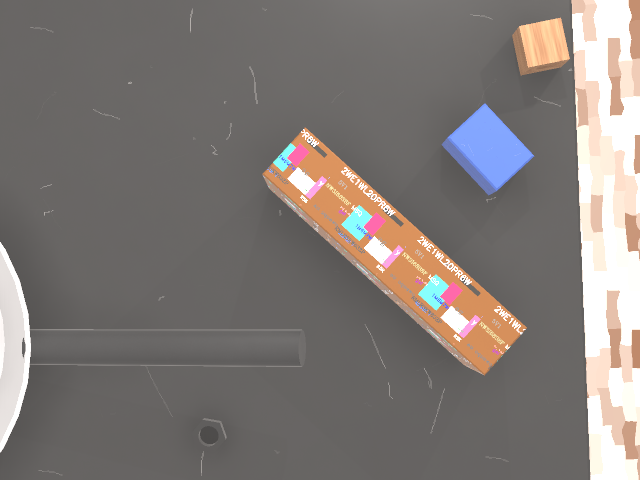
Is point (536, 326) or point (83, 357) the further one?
point (536, 326)

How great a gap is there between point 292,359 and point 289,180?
10.5 centimetres

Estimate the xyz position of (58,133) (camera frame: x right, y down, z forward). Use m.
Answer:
(-0.170, -0.069, 0.750)

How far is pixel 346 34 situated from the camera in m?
0.754

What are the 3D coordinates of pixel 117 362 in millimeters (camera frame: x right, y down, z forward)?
(-122, 74, 694)

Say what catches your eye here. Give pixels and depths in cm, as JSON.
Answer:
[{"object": "box", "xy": [392, 253], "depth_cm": 65.4}, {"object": "block", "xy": [487, 150], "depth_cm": 71.5}]

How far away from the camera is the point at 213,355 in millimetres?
679

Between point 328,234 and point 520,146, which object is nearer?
point 328,234

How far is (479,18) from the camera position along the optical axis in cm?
75.4

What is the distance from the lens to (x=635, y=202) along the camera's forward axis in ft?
5.275

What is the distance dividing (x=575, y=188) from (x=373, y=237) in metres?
0.169

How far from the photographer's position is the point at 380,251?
65.4cm

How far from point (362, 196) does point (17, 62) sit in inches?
10.19

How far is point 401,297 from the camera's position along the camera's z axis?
653 millimetres

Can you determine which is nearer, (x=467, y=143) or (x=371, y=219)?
(x=371, y=219)

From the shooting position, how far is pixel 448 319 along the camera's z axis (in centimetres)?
65.2

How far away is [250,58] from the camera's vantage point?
75.3cm

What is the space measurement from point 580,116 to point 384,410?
970mm
